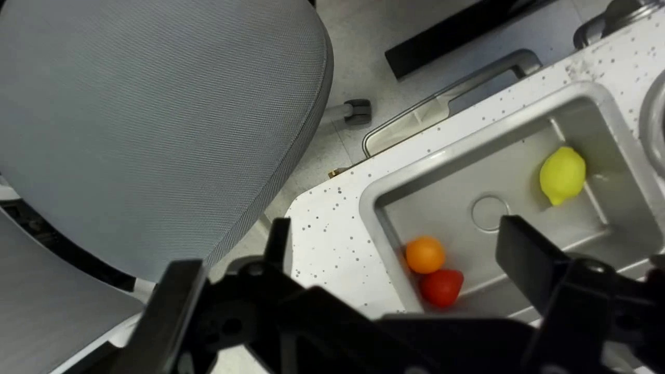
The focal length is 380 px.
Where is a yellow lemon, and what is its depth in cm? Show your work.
Pixel: (563, 175)
Edge pixels: (549, 156), (577, 195)
Size in pixels = √((577 − 549)² + (195 − 156)²) = 48 px
Real size ≈ 4.6 cm
Depth = focal length × real size ÷ size in pixels = 380 × 4.6 ÷ 48 = 36.4 cm
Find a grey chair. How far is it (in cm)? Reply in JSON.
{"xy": [171, 119], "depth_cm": 49.1}
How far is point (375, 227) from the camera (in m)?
0.376
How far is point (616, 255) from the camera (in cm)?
36.3
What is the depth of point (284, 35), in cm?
48.5
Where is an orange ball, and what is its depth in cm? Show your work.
Pixel: (425, 254)
Edge pixels: (418, 237), (431, 272)
Size in pixels = √((431 − 418)² + (272 − 237)²) = 37 px
Real size ≈ 3.9 cm
Depth = focal length × real size ÷ size in pixels = 380 × 3.9 ÷ 37 = 40.1 cm
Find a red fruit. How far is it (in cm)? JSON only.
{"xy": [441, 288], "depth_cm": 38.6}
